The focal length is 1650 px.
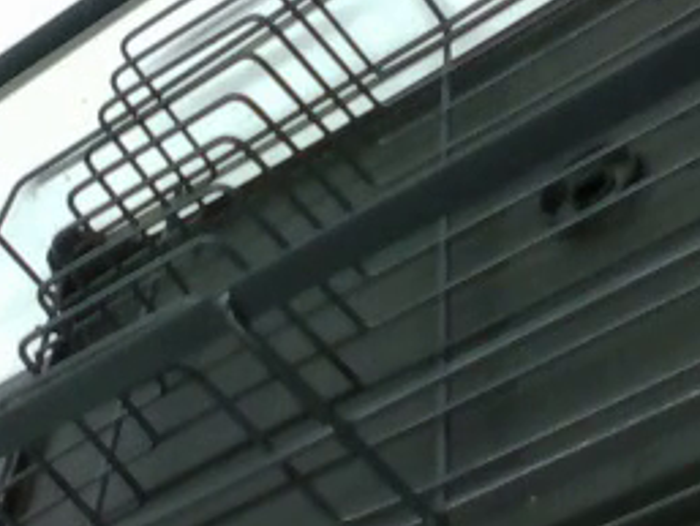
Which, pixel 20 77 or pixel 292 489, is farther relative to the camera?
pixel 20 77

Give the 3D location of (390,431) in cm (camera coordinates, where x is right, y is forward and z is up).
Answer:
(1.4, 55.4, -5.7)

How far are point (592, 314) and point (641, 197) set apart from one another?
5.5 cm

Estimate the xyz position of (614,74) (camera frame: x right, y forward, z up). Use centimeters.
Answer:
(5.9, 37.3, 4.2)

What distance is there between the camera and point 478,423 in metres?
0.530

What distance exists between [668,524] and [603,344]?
0.271 feet

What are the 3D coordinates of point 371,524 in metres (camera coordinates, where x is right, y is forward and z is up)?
(0.007, 0.522, -0.082)

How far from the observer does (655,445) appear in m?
0.474

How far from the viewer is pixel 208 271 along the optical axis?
27.32 inches

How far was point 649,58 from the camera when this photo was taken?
1.216 feet

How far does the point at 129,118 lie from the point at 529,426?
30.6cm

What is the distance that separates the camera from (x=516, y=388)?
1.748ft

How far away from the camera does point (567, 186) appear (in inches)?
23.53

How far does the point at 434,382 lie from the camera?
0.546 metres

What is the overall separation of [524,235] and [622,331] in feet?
0.263

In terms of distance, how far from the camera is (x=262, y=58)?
0.729 m

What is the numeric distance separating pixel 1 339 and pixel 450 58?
26.7cm

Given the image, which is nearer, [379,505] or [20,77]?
[379,505]

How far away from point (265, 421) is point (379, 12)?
0.687 ft

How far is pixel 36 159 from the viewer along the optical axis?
757mm
